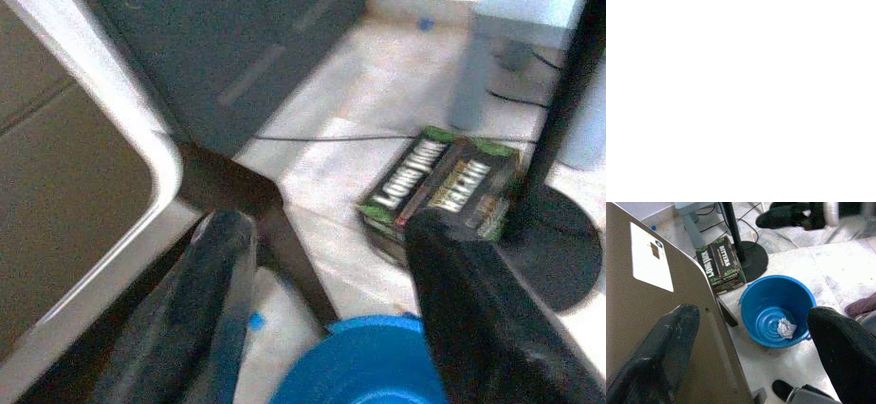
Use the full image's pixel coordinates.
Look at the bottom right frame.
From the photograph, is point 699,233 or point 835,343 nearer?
point 835,343

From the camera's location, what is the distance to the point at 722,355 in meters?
0.245

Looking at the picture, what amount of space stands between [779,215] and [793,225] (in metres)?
0.027

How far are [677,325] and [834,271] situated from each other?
96.3 cm

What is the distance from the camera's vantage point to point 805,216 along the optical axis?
0.823ft

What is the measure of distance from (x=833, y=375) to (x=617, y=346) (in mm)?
145

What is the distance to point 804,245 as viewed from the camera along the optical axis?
3.162 ft

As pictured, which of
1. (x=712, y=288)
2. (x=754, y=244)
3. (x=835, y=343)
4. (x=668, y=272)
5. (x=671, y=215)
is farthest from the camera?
(x=671, y=215)

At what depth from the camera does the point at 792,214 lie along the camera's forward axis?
0.257m

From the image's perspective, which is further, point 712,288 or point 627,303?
point 712,288

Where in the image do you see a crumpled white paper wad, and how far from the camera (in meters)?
(787, 327), 0.788 meters

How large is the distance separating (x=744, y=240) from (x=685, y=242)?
38.2cm

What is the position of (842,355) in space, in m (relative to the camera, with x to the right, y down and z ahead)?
(0.041, 0.021, 0.069)

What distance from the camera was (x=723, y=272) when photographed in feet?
2.655

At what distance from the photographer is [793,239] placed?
99.1 cm

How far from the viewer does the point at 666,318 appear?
7.3cm

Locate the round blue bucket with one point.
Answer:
(768,297)

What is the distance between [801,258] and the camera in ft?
3.066

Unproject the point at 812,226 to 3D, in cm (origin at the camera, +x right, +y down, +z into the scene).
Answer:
(10.5, -11.4, 25.3)
